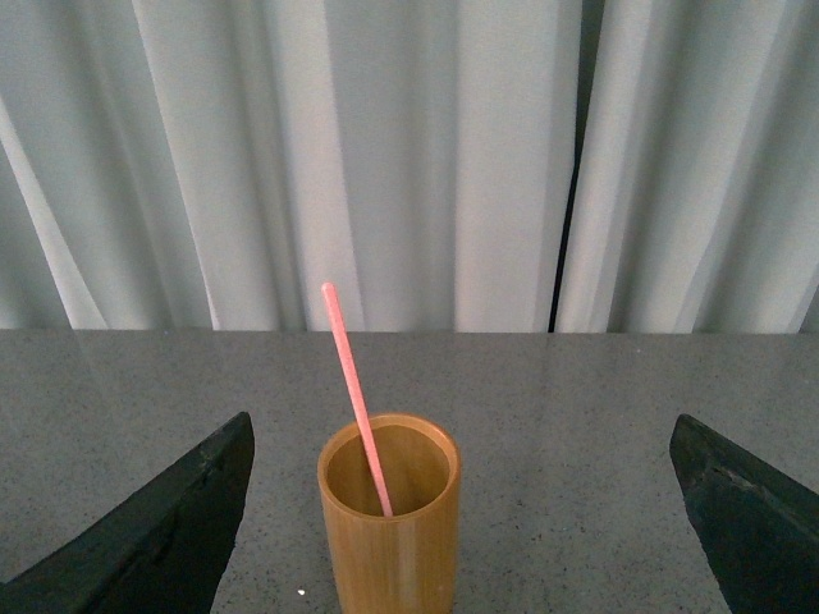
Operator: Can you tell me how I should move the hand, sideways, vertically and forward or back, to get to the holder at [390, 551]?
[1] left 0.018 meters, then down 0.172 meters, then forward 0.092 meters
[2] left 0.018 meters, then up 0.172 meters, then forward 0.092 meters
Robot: 1
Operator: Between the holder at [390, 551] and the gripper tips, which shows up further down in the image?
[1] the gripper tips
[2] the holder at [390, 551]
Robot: 2
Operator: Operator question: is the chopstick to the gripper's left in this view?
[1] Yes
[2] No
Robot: 1
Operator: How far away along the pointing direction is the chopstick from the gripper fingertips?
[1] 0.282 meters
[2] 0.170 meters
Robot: 2
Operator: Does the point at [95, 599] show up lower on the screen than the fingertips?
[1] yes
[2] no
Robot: 1
